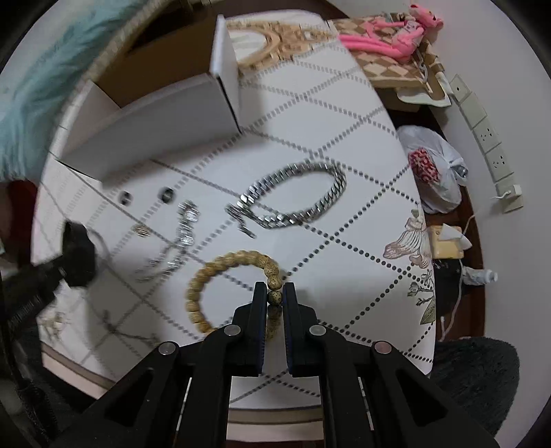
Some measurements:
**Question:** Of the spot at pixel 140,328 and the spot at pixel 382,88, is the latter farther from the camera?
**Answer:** yes

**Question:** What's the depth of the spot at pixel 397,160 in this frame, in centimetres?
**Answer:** about 15.0 cm

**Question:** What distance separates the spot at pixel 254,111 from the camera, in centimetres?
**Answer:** about 17.0 cm

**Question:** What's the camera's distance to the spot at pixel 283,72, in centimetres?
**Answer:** about 17.7 cm

